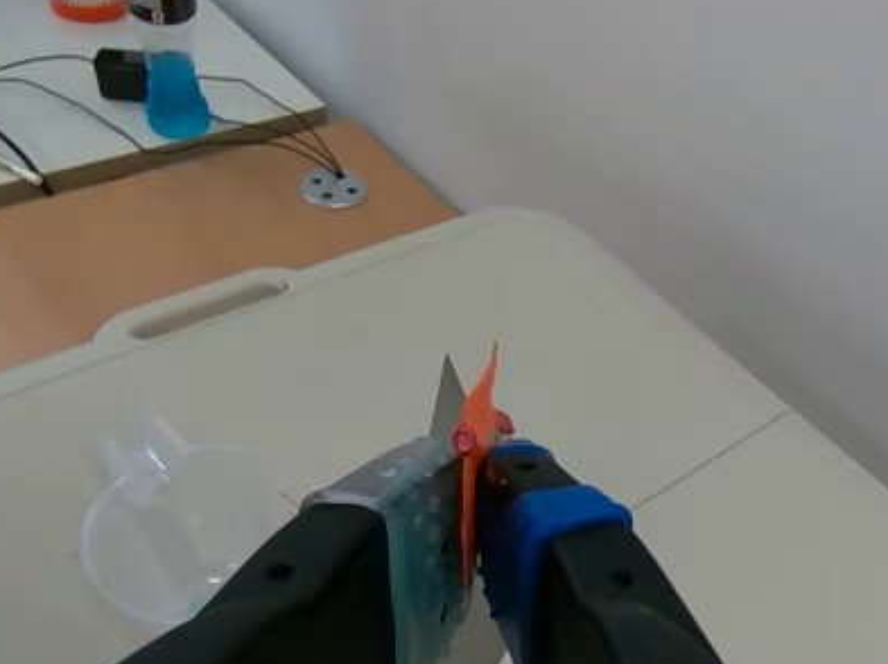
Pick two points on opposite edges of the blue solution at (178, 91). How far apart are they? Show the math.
True size ≈ 8.8 cm
Endpoints: (178, 53), (178, 136)
Apparent size = 136 - 53 = 83 px
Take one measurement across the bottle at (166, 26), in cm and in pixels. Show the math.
True size ≈ 5.8 cm
Endpoints: (138, 31), (192, 22)
Apparent size = √((192 - 138)² + (31 - 22)²) = 55 px
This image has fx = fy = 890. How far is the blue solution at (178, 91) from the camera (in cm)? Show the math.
Distance from the camera = focal length × true size / apparent size = 890 × 8.8 / 83 = 94.4 cm
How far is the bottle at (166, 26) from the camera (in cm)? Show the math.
Distance from the camera = focal length × true size / apparent size = 890 × 5.8 / 55 = 93.9 cm
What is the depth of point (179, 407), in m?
0.50
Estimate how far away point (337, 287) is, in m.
0.58
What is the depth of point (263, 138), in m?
1.04
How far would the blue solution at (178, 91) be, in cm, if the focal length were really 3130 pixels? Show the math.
Distance from the camera = focal length × true size / apparent size = 3130 × 8.8 / 83 = 331.9 cm
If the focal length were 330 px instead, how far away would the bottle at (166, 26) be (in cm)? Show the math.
Distance from the camera = focal length × true size / apparent size = 330 × 5.8 / 55 = 34.8 cm
